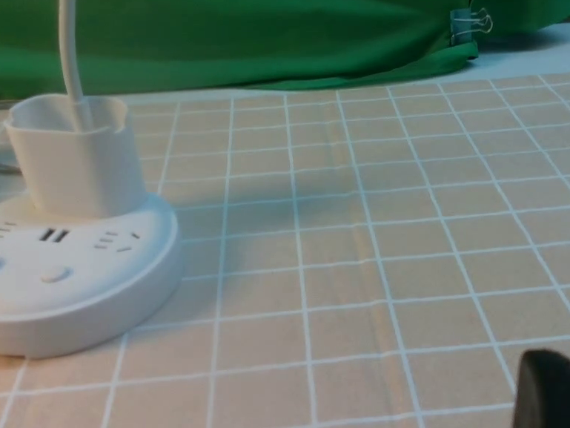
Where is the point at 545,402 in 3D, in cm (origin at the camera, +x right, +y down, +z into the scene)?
(3.6, 2.6, 8.9)

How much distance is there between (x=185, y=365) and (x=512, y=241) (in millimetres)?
210

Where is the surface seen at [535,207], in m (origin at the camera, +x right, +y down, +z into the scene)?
(0.168, -0.005, 0.436)

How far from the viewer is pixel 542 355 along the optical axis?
0.332 ft

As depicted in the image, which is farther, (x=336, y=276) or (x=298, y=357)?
(x=336, y=276)

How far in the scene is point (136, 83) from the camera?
0.62 m

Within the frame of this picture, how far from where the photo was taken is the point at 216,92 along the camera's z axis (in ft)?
2.03

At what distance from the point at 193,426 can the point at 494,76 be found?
441 millimetres

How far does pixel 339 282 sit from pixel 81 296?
13.8 cm

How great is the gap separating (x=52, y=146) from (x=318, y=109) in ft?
0.83

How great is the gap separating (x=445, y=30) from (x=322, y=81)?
12.4 cm

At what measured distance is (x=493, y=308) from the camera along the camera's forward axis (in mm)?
360

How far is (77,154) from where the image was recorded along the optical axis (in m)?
0.38

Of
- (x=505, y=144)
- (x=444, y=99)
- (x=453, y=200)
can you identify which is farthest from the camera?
(x=444, y=99)

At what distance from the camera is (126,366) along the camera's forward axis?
13.75 inches

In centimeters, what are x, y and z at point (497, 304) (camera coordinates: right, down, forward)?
(11.8, 5.0, 36.2)

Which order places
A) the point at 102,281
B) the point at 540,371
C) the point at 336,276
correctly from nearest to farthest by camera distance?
the point at 540,371, the point at 102,281, the point at 336,276

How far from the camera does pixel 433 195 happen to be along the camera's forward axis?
0.46 metres

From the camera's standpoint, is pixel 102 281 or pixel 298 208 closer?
pixel 102 281

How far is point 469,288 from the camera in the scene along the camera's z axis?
37.6cm

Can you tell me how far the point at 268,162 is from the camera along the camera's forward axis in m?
0.51

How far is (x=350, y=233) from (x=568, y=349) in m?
0.15

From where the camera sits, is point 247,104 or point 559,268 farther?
point 247,104
